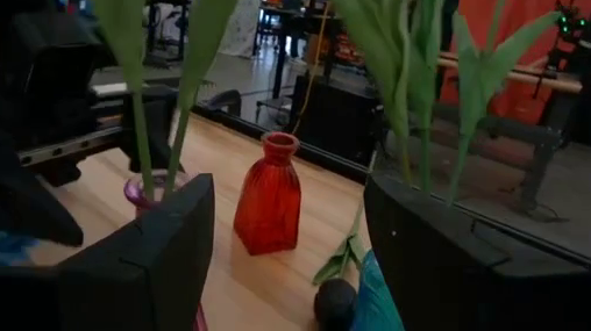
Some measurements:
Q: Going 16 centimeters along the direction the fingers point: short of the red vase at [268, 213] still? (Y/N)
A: Y.
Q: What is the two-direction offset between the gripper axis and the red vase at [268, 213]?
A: Left 0.1 centimeters, down 14.9 centimeters.
